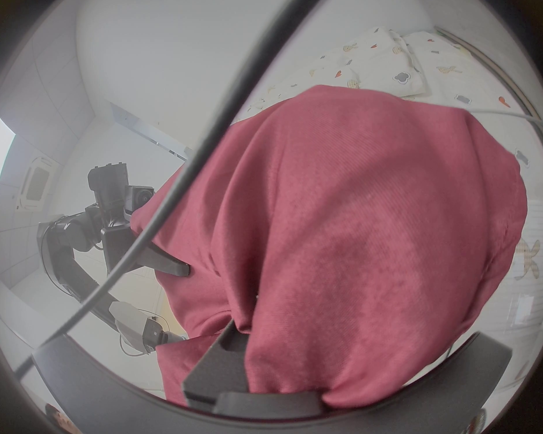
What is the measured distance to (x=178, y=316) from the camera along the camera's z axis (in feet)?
0.395

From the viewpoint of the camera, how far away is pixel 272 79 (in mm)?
845

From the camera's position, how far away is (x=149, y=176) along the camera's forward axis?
8.268 feet

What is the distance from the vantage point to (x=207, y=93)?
110.4 centimetres

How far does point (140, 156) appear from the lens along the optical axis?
2.362 metres

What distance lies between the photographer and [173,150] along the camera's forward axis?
8.949 feet

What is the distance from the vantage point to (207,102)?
1.215 meters
